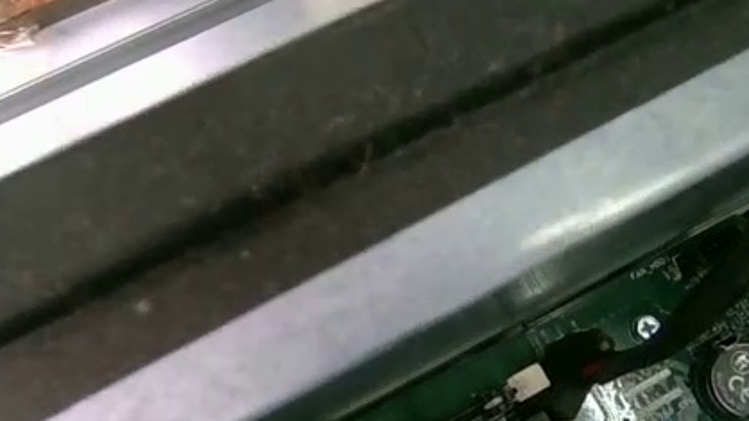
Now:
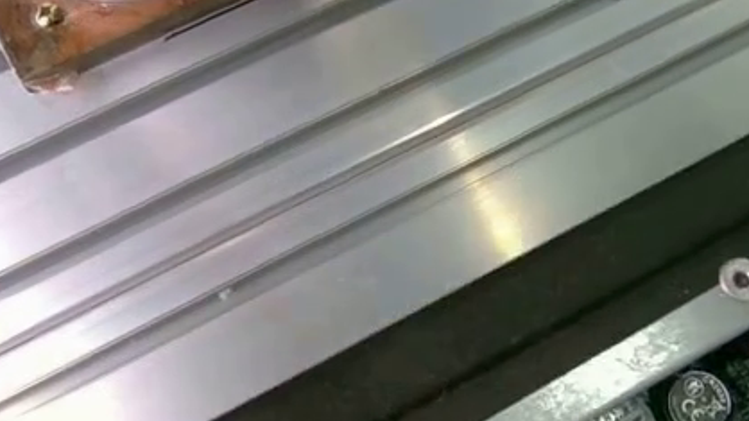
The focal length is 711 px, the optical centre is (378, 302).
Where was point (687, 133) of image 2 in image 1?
hidden
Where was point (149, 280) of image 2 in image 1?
hidden
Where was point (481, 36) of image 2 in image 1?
out of view
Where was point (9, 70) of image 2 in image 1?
out of view
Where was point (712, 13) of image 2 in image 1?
out of view
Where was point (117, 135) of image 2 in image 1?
[81, 95]
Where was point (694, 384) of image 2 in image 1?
[742, 358]
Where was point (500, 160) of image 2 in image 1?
hidden
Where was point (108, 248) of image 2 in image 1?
hidden
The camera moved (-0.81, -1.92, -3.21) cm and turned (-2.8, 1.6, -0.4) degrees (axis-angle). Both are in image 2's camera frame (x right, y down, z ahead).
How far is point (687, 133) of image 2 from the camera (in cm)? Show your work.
Match in image 1: hidden, so can't triangulate
Estimated depth ~ 27.2 cm
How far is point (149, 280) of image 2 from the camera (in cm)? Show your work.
Match in image 1: hidden, so can't triangulate
Estimated depth ~ 24.9 cm
